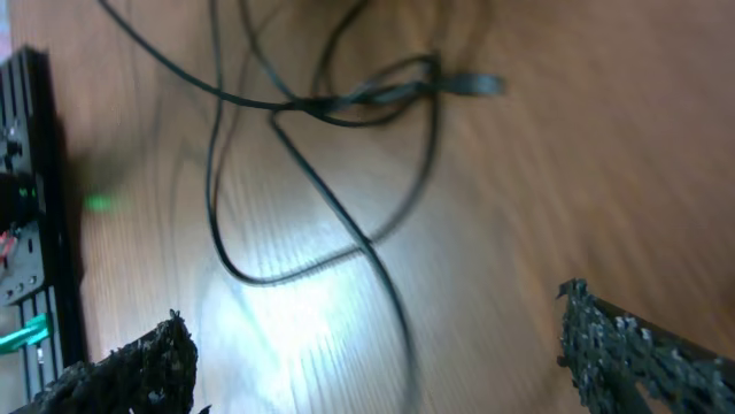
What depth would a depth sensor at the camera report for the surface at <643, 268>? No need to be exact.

It's 21cm away.

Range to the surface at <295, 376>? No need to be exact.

The camera is 27cm from the surface at <295, 376>.

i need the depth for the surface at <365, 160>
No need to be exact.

Around 28cm.

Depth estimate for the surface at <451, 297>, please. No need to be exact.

About 24cm from the camera.

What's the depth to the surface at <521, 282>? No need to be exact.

About 23cm from the camera.

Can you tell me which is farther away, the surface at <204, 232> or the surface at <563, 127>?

It would be the surface at <204, 232>.

